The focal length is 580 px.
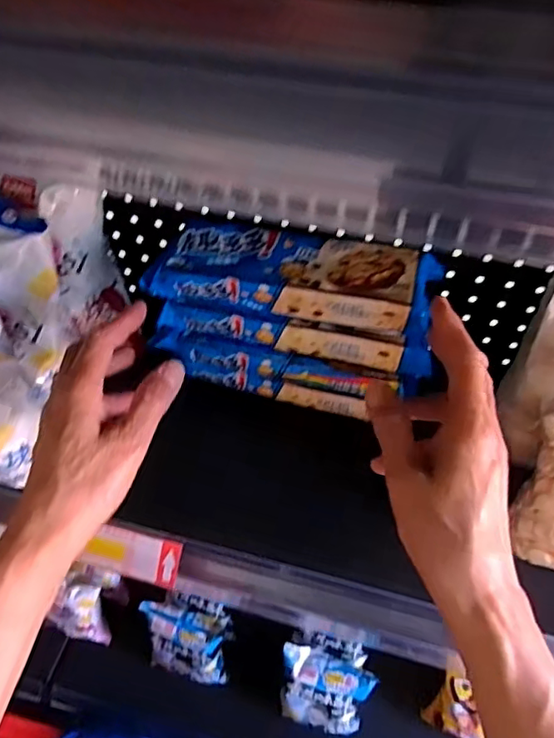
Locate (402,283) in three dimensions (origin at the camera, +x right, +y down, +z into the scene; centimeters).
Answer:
(9.5, -6.5, 44.3)

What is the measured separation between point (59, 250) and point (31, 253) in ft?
0.180

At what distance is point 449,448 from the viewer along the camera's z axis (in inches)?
12.30

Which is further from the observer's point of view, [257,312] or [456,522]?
[257,312]

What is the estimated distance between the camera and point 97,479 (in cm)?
32.3

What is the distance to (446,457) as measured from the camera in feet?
1.021

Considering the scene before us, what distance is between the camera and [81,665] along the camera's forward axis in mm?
965

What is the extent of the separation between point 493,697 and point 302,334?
0.923 ft

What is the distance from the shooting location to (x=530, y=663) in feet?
0.935

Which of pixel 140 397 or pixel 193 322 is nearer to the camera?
pixel 140 397

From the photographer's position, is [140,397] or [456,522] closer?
[456,522]

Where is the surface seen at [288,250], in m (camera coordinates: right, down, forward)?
(0.009, -0.096, 0.473)

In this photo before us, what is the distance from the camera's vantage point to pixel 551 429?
15.88 inches

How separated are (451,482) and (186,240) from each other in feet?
0.970

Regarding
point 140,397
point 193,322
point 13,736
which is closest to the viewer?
point 140,397

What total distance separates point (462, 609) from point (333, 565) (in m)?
0.634

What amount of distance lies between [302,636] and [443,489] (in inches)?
26.66

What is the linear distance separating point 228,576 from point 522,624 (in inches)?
26.62

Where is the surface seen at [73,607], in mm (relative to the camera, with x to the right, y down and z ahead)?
(-312, 367, 895)

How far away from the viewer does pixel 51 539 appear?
30.7 cm

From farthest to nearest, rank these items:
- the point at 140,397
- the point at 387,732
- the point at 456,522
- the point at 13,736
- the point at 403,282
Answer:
1. the point at 387,732
2. the point at 13,736
3. the point at 403,282
4. the point at 140,397
5. the point at 456,522

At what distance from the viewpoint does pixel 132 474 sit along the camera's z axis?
341 mm

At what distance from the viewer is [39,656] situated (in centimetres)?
96.1
